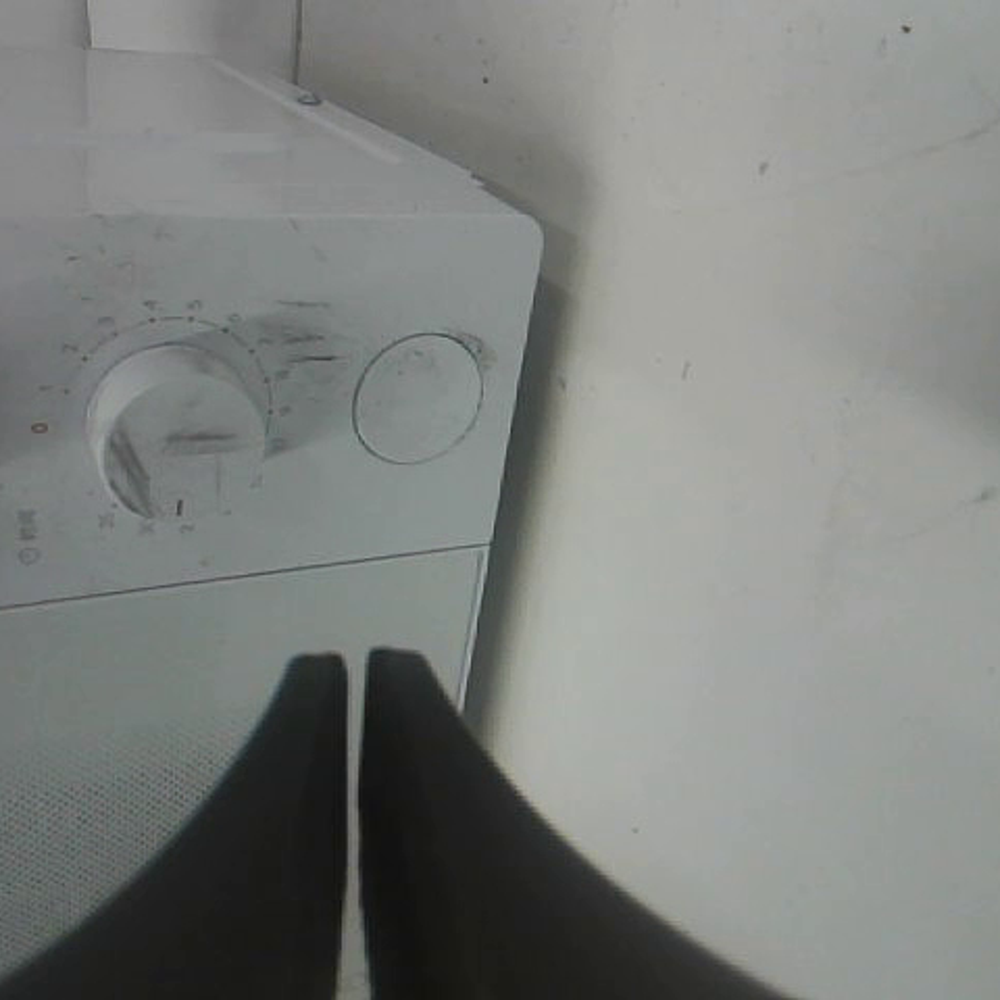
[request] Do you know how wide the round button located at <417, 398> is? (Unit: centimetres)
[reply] approximately 3.5 centimetres
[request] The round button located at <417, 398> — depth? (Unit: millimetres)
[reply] approximately 260 millimetres
